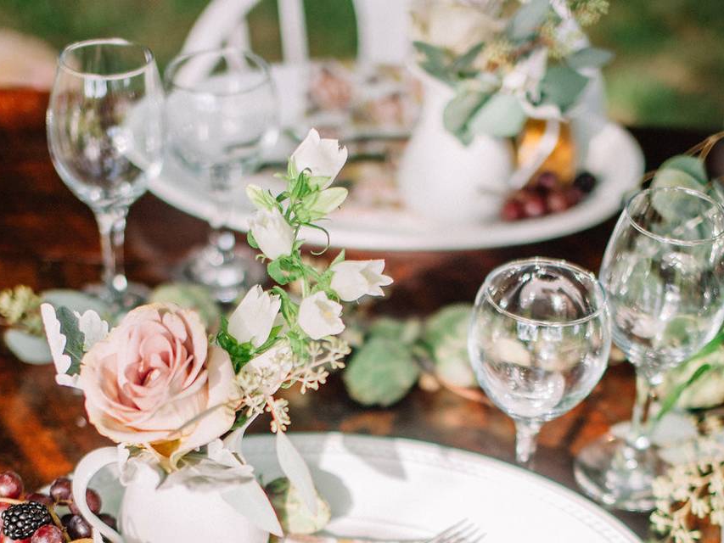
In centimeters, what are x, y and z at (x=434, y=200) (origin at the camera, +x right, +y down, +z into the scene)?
(10, -9, 122)

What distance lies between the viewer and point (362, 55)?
1.74 meters

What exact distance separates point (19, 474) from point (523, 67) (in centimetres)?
71

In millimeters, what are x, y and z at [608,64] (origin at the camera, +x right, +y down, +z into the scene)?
(873, -733, 3281)

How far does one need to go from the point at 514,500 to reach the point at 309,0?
9.17 ft

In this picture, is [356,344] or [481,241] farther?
[481,241]

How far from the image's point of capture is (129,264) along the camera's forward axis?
1.15 metres

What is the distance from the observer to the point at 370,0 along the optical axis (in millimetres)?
1683

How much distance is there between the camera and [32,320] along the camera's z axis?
40.0 inches

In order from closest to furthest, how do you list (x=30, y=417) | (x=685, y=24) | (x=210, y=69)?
(x=30, y=417) → (x=210, y=69) → (x=685, y=24)

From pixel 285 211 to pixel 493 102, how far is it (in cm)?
52

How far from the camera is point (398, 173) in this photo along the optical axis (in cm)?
129

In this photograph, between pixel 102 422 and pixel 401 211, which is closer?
pixel 102 422

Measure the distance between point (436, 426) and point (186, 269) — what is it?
393 mm

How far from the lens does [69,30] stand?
339cm

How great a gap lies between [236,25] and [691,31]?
7.76 feet

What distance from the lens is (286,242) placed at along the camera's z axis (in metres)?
0.64

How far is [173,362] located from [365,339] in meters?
0.42

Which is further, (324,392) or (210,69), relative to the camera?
(210,69)

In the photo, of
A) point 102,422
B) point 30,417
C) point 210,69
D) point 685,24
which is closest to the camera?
point 102,422

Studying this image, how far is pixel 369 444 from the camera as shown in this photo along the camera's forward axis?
89 cm

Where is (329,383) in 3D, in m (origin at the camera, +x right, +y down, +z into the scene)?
(-0.03, 0.12, 1.00)

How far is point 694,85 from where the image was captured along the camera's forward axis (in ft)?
11.0
